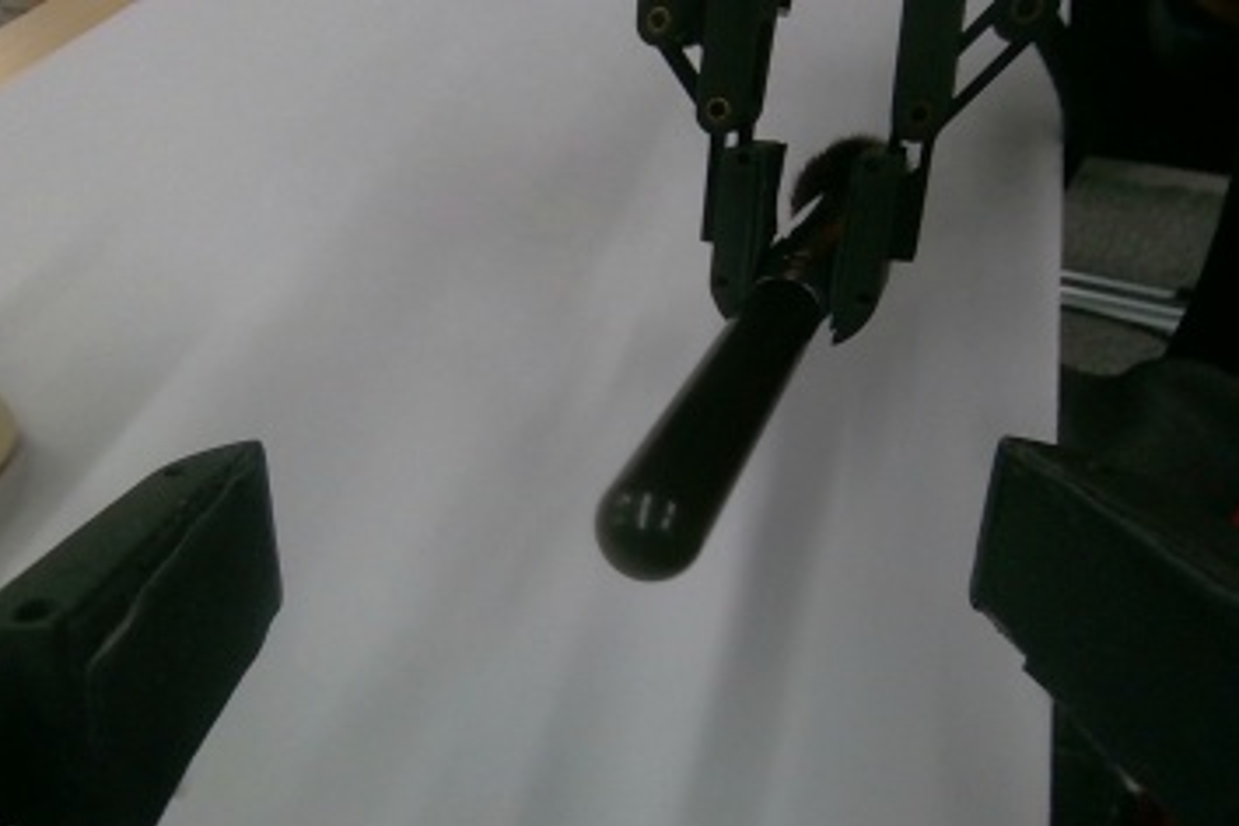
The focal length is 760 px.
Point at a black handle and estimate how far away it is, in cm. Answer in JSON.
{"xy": [663, 502], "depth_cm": 11.1}
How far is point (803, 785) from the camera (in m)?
0.177
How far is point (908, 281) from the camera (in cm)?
28.0
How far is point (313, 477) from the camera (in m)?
0.234
